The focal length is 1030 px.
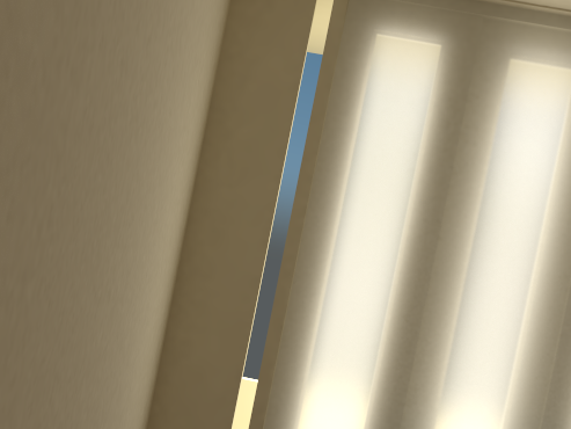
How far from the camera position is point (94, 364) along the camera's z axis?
2.61 m

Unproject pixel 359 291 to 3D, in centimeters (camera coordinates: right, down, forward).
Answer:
(30, 32, 427)

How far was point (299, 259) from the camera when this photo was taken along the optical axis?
4277 mm

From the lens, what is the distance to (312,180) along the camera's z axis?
4.31 m

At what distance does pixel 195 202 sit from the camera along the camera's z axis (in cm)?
430

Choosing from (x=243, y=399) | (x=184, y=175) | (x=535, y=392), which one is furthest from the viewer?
(x=243, y=399)

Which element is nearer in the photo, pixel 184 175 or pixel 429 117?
pixel 184 175

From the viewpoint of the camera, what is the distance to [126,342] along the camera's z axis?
10.3 ft

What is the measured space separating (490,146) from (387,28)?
2.10 ft

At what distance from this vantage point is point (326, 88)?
170 inches

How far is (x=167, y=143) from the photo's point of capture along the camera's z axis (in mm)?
3211

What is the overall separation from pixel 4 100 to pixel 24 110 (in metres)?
0.12

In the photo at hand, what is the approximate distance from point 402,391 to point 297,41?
151 cm

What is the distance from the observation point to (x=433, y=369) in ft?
14.0

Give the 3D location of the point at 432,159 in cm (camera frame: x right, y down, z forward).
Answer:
(60, -22, 430)

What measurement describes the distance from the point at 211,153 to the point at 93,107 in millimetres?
2295

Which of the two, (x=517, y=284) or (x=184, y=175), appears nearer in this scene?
(x=184, y=175)

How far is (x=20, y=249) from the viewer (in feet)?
5.43

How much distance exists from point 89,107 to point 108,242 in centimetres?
56

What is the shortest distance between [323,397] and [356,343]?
26 cm

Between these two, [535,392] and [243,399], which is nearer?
[535,392]

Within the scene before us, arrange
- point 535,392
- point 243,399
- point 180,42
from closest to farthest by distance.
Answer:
1. point 180,42
2. point 535,392
3. point 243,399

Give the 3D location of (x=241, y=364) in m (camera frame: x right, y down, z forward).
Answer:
(-0.18, 0.63, 4.27)
